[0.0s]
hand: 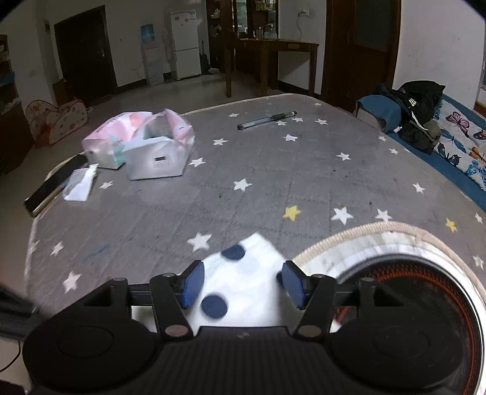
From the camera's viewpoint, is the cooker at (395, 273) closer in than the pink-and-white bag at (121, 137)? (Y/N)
Y
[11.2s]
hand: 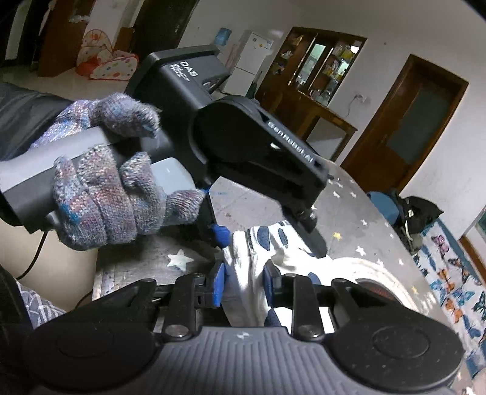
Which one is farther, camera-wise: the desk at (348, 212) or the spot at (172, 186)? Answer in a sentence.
That would be the desk at (348, 212).
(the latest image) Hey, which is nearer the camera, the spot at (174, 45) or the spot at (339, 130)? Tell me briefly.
The spot at (339, 130), I think.
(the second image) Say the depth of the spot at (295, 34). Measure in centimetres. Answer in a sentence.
I'd say 369.3 centimetres.
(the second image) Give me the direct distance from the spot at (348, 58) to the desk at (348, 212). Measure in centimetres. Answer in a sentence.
It's about 349.6 centimetres.
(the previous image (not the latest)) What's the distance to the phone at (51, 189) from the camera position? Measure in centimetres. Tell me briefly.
About 30.6 centimetres from the camera.
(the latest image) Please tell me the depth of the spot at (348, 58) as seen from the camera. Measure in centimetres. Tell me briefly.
Around 265.9 centimetres.
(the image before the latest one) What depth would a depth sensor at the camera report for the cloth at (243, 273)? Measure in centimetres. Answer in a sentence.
It's roughly 17.4 centimetres from the lens.
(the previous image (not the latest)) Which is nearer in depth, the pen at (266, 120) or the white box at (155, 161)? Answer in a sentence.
The closer one is the white box.
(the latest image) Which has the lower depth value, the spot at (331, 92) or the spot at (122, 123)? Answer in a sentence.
The spot at (122, 123) is the nearer one.
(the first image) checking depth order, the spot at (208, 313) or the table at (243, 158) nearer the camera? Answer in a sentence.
It looks like the spot at (208, 313) is nearer.
